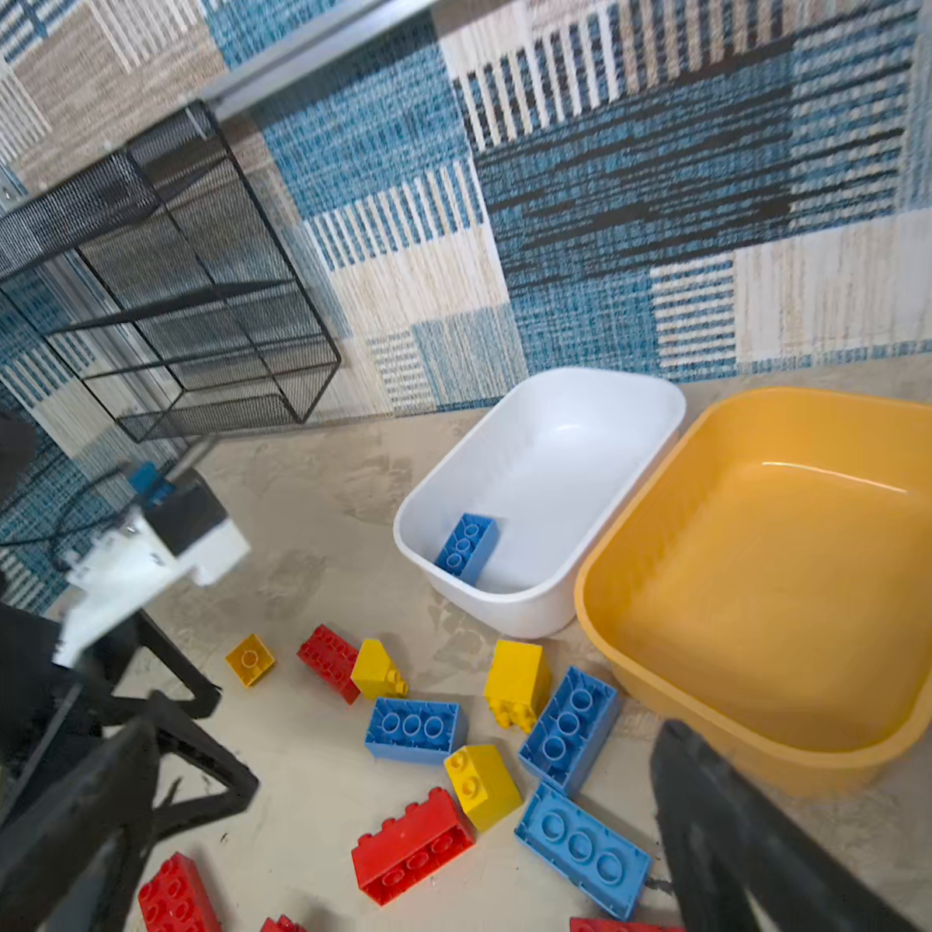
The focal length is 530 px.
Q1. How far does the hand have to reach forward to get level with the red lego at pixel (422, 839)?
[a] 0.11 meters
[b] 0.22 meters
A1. [a]

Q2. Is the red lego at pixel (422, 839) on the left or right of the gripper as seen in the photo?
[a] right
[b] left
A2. [a]

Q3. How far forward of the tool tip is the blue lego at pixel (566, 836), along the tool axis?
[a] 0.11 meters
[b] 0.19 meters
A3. [a]

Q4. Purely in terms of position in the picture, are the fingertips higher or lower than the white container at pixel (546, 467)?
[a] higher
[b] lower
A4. [b]

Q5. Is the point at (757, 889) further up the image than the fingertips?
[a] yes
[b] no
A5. [b]

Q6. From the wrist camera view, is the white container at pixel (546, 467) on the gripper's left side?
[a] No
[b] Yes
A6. [a]

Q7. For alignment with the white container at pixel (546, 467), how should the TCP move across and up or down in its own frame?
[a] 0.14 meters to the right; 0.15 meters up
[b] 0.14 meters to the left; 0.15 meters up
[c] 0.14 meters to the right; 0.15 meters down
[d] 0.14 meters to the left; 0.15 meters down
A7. [c]

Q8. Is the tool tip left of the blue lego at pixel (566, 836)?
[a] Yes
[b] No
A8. [a]

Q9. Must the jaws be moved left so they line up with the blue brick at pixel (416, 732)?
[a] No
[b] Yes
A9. [a]

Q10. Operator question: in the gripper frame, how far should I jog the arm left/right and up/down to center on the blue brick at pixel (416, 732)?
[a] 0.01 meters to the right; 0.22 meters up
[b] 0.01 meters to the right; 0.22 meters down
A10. [b]

